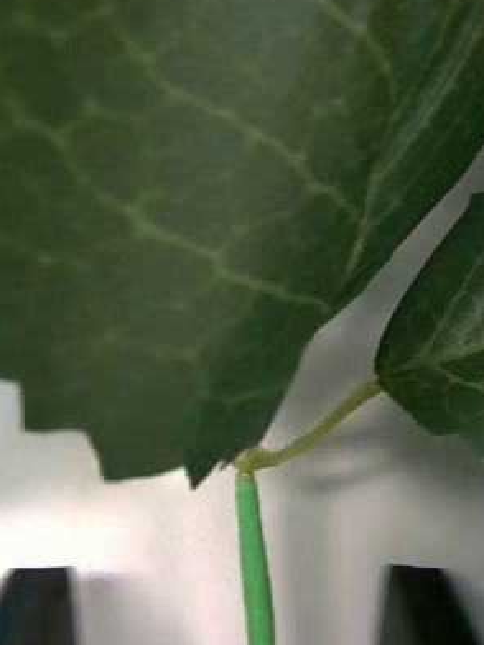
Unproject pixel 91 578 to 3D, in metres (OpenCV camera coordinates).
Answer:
(-0.027, 0.045, 0.117)

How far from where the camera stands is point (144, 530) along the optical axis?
0.385 ft

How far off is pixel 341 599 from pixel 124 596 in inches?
1.48

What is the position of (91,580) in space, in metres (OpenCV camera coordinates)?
(-0.027, 0.045, 0.117)

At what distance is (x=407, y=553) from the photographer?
11.4cm

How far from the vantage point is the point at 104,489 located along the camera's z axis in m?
0.119

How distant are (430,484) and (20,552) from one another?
0.074 m

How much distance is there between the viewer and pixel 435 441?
116mm

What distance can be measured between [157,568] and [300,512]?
2.7cm

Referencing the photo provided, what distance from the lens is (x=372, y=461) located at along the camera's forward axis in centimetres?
11.6

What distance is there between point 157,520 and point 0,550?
0.095 feet

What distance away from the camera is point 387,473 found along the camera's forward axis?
0.380ft

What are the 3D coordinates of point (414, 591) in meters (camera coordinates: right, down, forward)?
(0.025, 0.039, 0.097)

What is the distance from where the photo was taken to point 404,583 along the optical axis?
0.323 feet

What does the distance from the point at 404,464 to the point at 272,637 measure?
0.036 m

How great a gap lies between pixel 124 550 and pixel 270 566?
26 mm

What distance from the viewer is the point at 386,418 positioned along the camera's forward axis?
0.382ft

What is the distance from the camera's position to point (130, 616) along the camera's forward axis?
4.59 inches
